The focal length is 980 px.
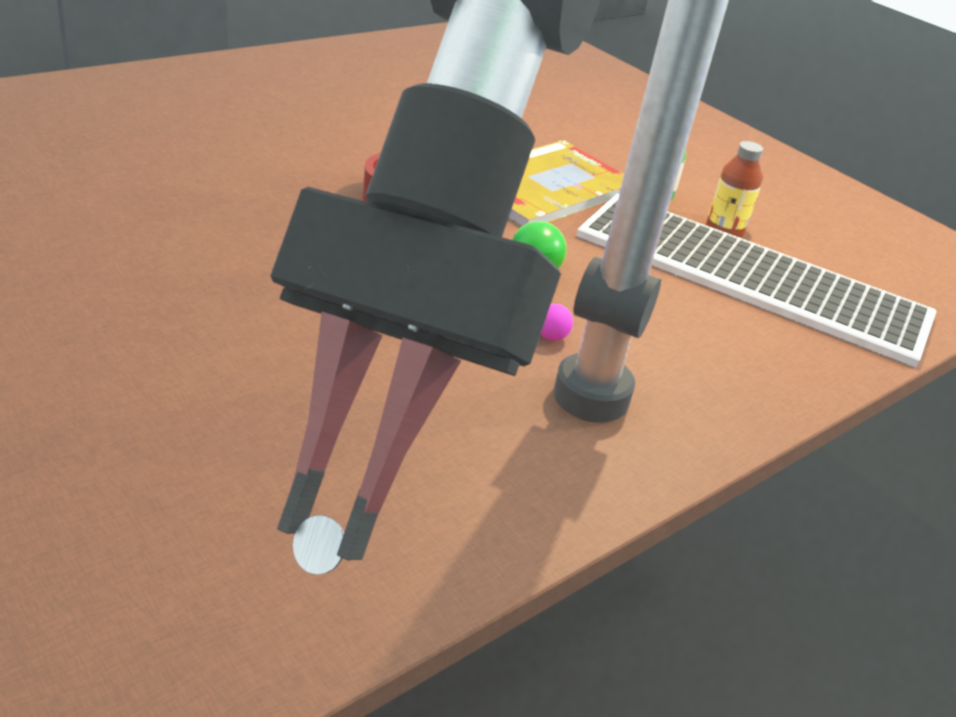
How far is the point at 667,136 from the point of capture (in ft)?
2.671

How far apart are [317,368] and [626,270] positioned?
0.500 meters

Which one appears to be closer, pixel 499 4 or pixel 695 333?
pixel 499 4

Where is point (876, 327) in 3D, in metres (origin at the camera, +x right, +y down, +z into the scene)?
(0.468, -0.037, 1.157)

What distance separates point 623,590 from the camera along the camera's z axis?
1763 millimetres

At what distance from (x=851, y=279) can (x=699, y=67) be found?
22.26 inches

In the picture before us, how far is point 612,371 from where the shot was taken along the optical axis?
95.2cm

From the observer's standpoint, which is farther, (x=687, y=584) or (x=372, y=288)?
(x=687, y=584)

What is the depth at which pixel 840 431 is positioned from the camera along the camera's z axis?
3.441ft

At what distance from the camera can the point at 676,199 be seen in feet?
4.582

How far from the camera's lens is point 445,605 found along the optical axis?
2.518 feet

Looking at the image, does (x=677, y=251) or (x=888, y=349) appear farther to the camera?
(x=677, y=251)

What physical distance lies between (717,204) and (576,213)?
0.187m

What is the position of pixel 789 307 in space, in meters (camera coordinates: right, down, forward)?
(0.371, -0.061, 1.171)

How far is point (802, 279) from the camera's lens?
4.015ft

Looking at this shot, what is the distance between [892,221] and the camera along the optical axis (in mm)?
1432

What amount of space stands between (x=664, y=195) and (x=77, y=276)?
0.627m
